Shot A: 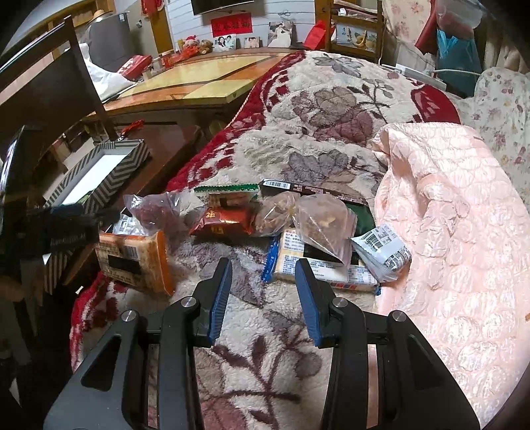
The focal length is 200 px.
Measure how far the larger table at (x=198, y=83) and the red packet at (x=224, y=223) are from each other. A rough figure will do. 66 centimeters
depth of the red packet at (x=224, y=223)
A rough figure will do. 20 centimeters
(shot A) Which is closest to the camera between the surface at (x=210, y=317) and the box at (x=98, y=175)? the surface at (x=210, y=317)
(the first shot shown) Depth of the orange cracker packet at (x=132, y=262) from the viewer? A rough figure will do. 18 centimeters
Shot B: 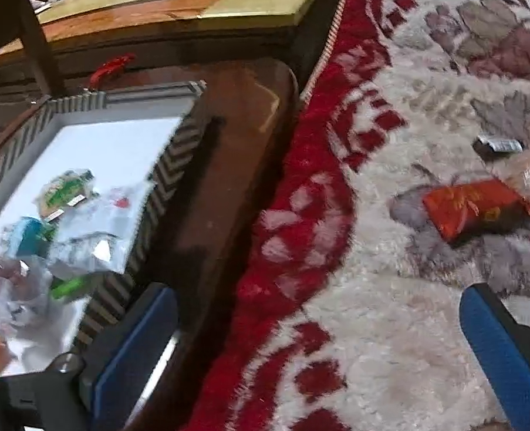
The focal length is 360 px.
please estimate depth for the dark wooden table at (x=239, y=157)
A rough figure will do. 30 centimeters
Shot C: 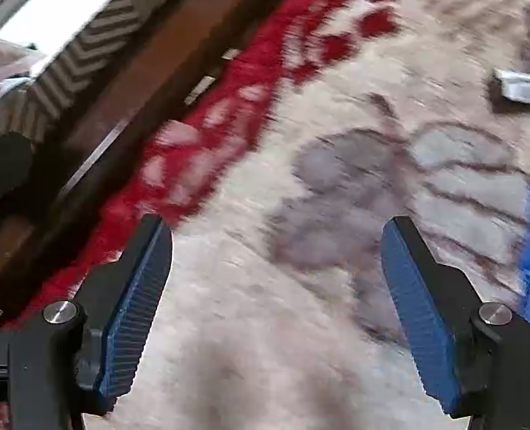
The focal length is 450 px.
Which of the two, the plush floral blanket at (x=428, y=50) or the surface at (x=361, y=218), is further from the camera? the plush floral blanket at (x=428, y=50)
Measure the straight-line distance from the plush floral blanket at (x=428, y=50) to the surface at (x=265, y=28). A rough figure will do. 12 centimeters
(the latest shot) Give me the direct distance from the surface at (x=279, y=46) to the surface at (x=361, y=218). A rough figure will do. 14 centimeters
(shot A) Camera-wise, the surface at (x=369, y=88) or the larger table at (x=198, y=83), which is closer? the surface at (x=369, y=88)
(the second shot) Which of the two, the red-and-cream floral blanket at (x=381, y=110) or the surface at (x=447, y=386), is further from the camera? the red-and-cream floral blanket at (x=381, y=110)
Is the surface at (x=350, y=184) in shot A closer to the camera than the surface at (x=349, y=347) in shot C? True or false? false
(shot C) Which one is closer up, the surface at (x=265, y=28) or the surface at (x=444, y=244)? the surface at (x=444, y=244)
